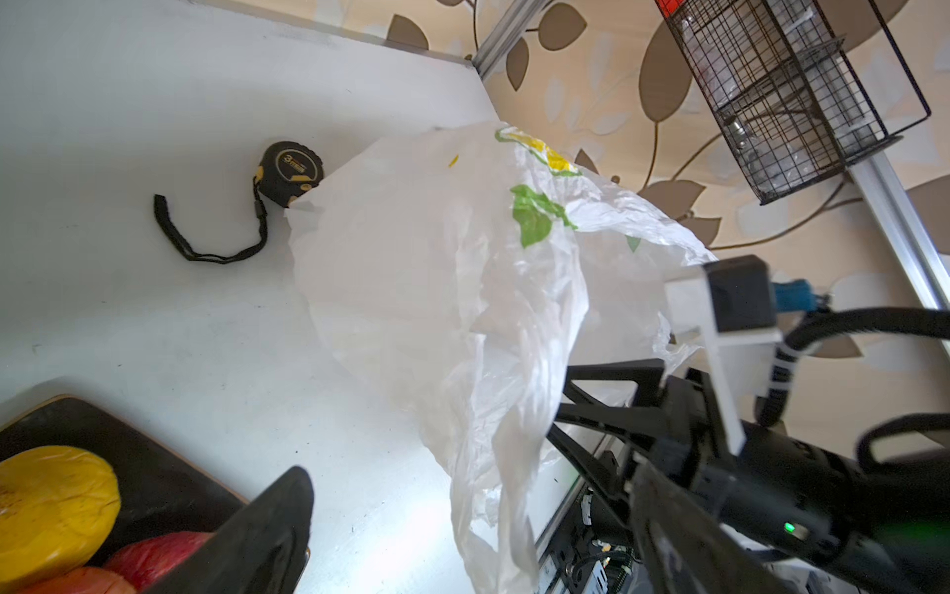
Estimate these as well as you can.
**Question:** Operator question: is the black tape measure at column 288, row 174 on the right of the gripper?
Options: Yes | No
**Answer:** No

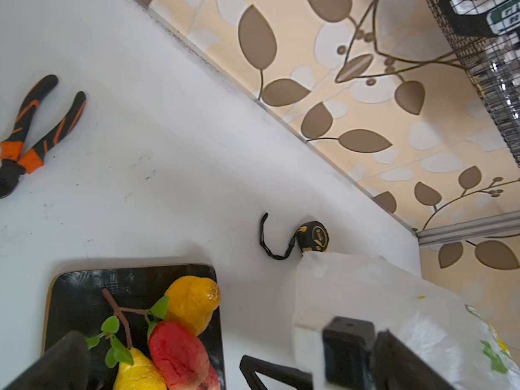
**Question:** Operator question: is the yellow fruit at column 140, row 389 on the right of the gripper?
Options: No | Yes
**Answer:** No

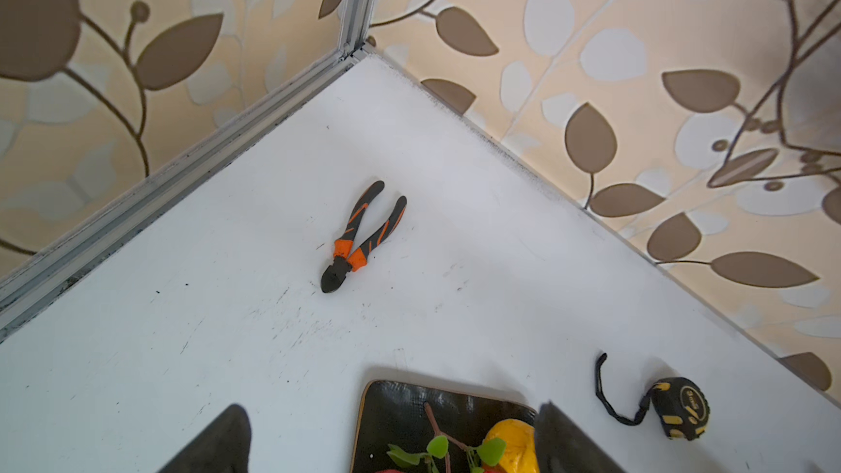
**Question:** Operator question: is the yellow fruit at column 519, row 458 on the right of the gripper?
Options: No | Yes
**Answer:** Yes

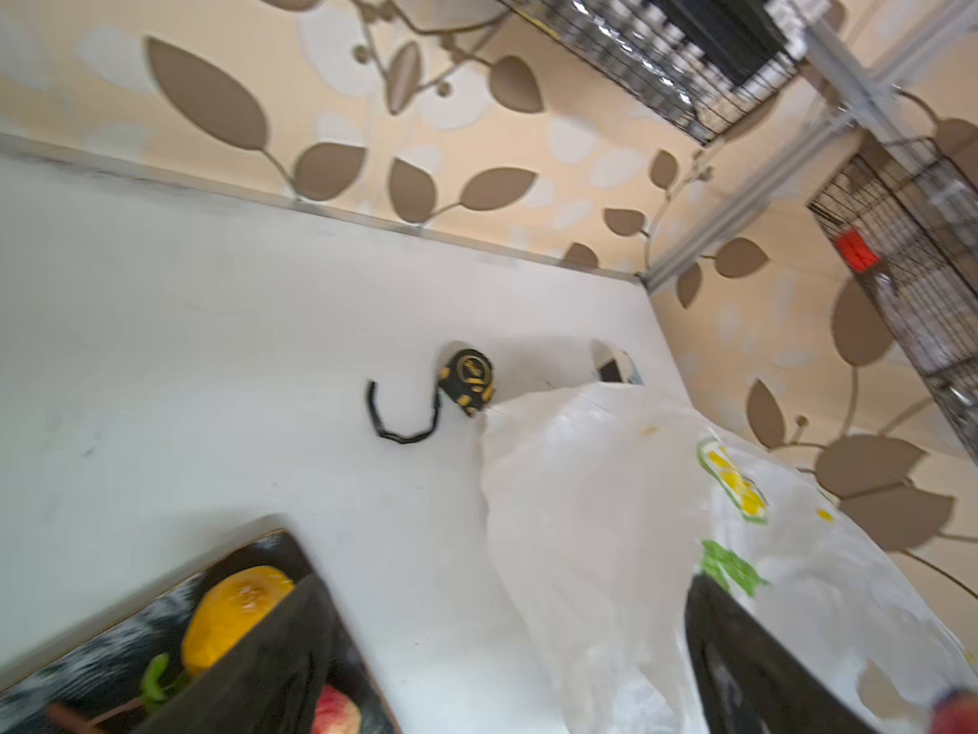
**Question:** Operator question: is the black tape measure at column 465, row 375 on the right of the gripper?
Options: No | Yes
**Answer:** No

